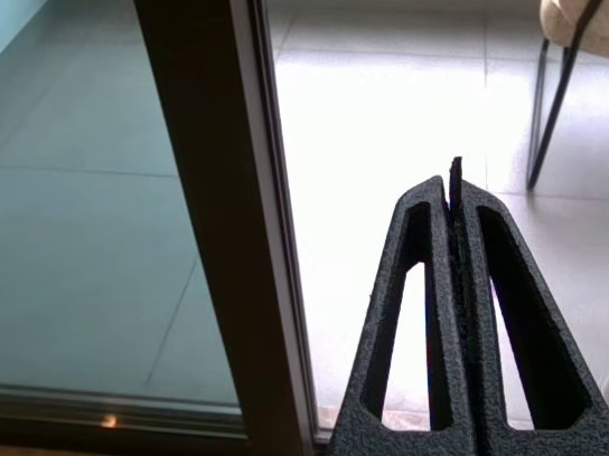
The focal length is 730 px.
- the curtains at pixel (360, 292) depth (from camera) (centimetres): not in view
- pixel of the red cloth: no red cloth in view
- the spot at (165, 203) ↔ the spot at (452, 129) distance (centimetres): 117.9
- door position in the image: (206, 145)
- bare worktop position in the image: no bare worktop in this image
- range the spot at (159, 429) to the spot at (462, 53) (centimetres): 145.7
